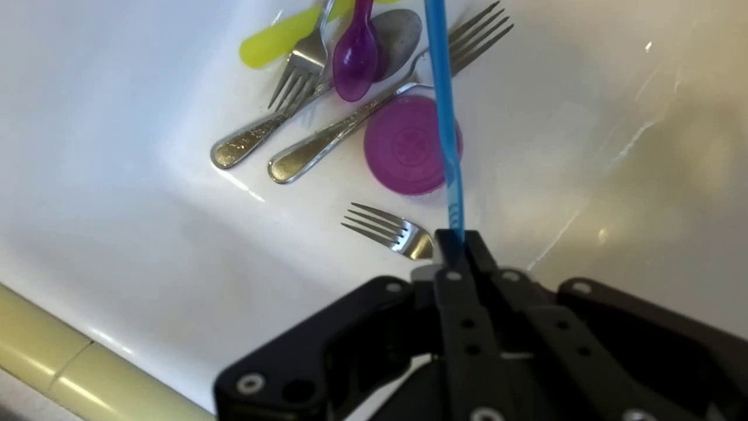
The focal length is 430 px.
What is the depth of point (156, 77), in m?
0.311
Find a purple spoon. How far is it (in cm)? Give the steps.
Position in the image: (355, 62)
Edges: (333, 52), (377, 50)
Size in pixels = sqrt((377 - 333)**2 + (52 - 50)**2) = 44 px
Real size ~ 3.3 cm
Depth = focal length * real size / size in pixels = 430 * 3.3 / 44 = 32.2 cm
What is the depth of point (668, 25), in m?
0.312
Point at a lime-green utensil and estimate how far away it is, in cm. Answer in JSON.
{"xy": [269, 47], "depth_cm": 33.0}
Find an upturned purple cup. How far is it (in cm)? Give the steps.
Position in the image: (400, 146)
Edges: (397, 97), (407, 195)
Size in pixels = sqrt((407 - 397)**2 + (195 - 97)**2) = 99 px
Real size ~ 5.9 cm
Depth = focal length * real size / size in pixels = 430 * 5.9 / 99 = 25.6 cm
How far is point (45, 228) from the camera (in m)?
0.239
